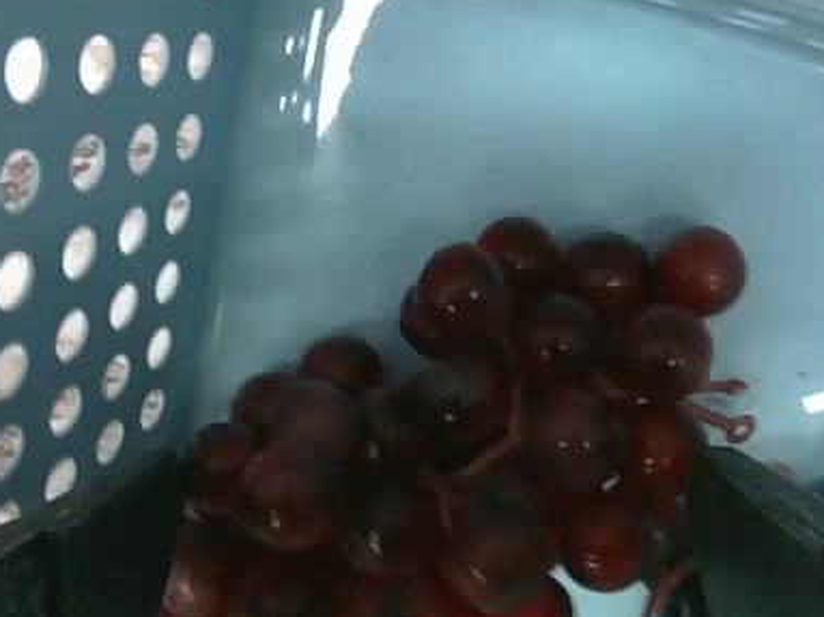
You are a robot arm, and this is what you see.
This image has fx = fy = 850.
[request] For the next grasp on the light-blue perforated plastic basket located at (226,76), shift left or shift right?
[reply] Looks like left.
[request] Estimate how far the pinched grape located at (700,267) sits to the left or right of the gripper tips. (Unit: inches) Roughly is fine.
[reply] Roughly 2 inches to the right.
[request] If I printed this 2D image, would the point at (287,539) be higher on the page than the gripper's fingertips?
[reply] Nope.
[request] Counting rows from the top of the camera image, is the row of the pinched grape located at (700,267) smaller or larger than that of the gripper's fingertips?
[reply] The row number is smaller for the pinched grape located at (700,267).
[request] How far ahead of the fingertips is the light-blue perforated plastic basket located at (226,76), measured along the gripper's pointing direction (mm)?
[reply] 69 millimeters ahead.
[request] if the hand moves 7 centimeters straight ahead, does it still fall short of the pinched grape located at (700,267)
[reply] nope
